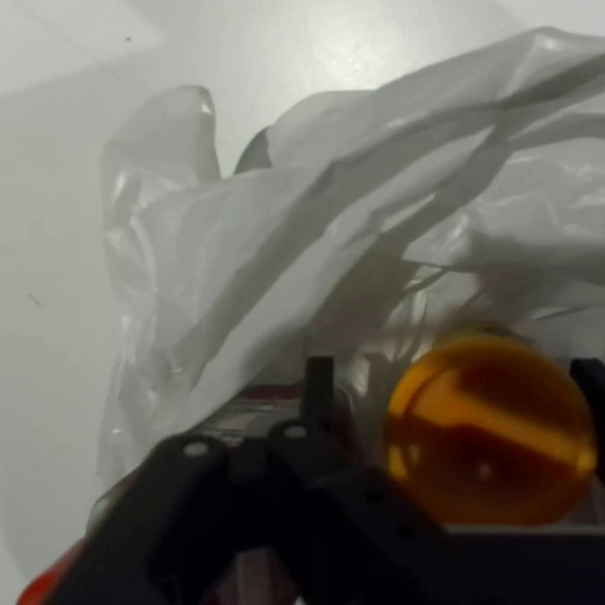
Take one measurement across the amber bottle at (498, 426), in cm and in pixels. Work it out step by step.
Physical size ≈ 4.9 cm
Opposite edges: (384, 424), (593, 428)
Size in the image = √((593 − 384)² + (428 − 424)²) = 209 px
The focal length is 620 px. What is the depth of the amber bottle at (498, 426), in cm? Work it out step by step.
Distance from the camera = focal length × physical size / size in the image = 620 × 4.9 / 209 = 14.5 cm
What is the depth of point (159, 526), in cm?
9.3
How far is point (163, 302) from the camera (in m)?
0.151
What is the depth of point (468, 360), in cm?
15.0
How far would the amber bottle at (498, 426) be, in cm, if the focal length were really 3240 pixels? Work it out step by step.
Distance from the camera = focal length × physical size / size in the image = 3240 × 4.9 / 209 = 76.0 cm
